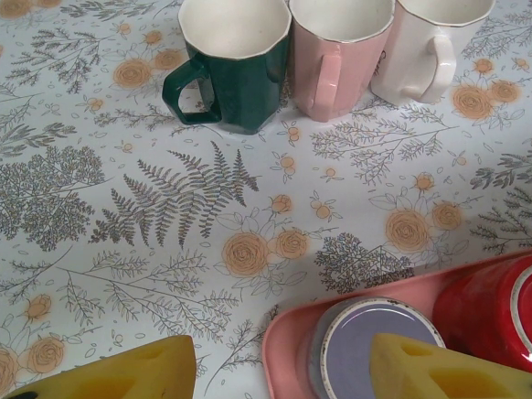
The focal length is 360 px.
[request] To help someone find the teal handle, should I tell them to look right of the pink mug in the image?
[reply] no
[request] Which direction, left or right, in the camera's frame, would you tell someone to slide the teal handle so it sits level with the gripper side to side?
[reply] right
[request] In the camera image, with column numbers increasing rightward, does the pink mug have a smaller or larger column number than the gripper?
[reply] larger
